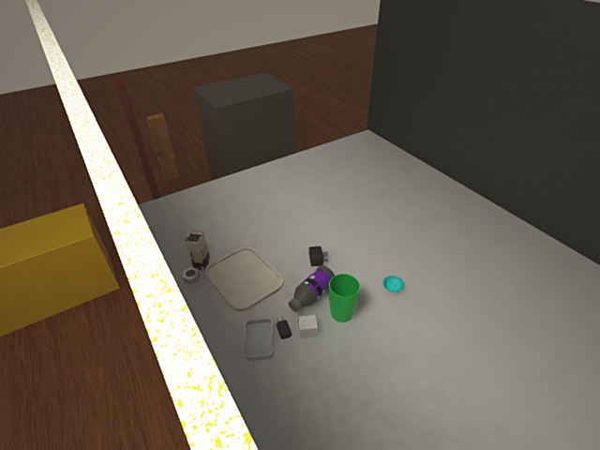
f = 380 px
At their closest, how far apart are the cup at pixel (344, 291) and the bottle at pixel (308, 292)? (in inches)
1.1 inches

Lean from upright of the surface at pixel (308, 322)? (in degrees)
90 deg

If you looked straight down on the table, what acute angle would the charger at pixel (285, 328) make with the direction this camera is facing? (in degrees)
18 deg

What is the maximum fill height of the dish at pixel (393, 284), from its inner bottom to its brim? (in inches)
0.4 inches

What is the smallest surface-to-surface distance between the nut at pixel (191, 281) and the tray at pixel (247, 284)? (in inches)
0.6 inches

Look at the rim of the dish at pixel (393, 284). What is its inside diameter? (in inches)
1.8 inches

